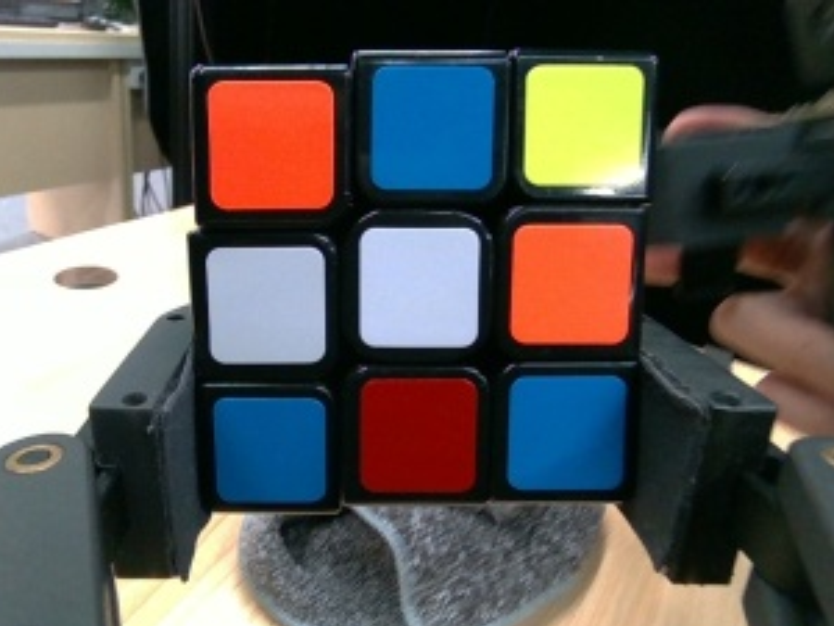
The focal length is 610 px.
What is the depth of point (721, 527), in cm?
7.4
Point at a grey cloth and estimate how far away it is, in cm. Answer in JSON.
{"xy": [412, 577], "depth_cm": 21.1}
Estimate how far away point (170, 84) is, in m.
1.512
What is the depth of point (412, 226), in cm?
8.0
